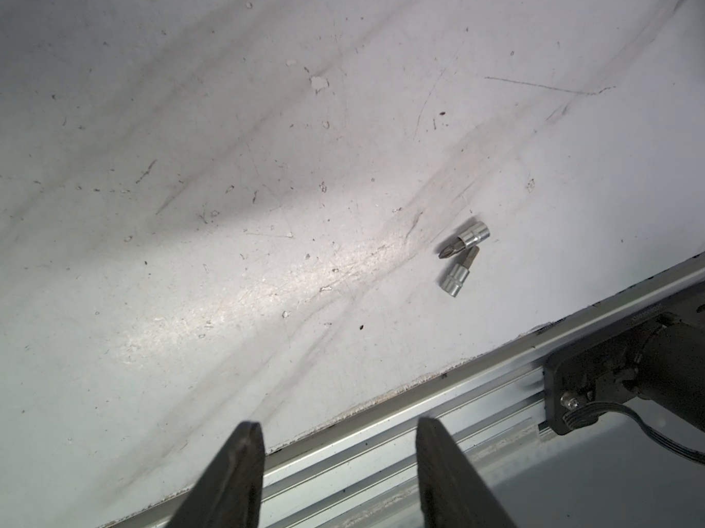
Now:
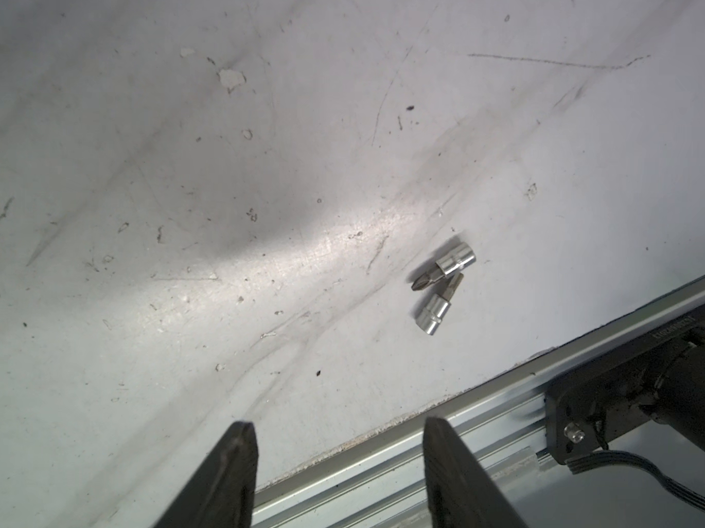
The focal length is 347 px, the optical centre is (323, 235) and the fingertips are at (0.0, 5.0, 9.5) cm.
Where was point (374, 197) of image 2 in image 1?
[413, 180]
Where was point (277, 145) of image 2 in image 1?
[345, 134]
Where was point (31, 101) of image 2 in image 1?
[182, 89]
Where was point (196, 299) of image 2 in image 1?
[274, 253]
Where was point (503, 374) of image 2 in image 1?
[509, 344]
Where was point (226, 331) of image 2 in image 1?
[294, 283]
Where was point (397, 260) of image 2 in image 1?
[427, 233]
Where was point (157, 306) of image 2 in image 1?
[245, 256]
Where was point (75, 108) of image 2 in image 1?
[210, 97]
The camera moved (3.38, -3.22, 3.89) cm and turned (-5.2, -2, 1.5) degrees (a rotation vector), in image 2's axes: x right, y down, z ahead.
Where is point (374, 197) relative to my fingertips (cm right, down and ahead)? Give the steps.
In image 1: (413, 180)
Lens distortion: small
With the camera's turn undone = (413, 180) rotated by (5.2, 2, -1.5) degrees = (426, 144)
Parallax in y = 144 - 197 = -53 px
Pixels from centre = 144 - 235 = -91 px
Depth = (focal length * move down - pixels from centre * move ahead) / parallax = (347 * (-3.22) - (-91) * 3.89) / (-53) = (-1117.34 - (-353.99)) / (-53) = -763.35 / (-53) = 14.4 cm
Right of the camera = (x - centre x) * depth / focal length = (374 - 323) * 14.4 / 347 = 2.1 cm
Down from the camera = (y - centre y) * depth / focal length = (197 - 235) * 14.4 / 347 = -1.6 cm
Offset = (right, down, depth) - fingertips = (2.1, -1.6, 14.4) - (0.0, 5.0, 9.5) = (2.1, -6.6, 4.9) cm
If I closed now, would that point be between the fingertips? no
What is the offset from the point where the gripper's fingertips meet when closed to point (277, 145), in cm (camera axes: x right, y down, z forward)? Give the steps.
In image 1: (345, 134)
Lens distortion: small
With the camera's turn undone = (345, 134) rotated by (5.2, 2, -1.5) degrees = (355, 98)
Parallax in x = 355 - 277 = 78 px
Pixels from centre = 355 - 323 = 32 px
Depth = (focal length * move right - pixels from centre * move ahead) / parallax = (347 * 3.38 - 32 * 3.89) / 78 = (1172.86 - 124.48) / 78 = 1048.38 / 78 = 13.4 cm
Right of the camera ~ -1.8 cm
Down from the camera ~ -3.3 cm
Offset = (right, down, depth) - fingertips = (-1.8, -3.3, 13.4) - (0.0, 5.0, 9.5) = (-1.8, -8.3, 3.9) cm
If I closed now, would that point be between the fingertips? no
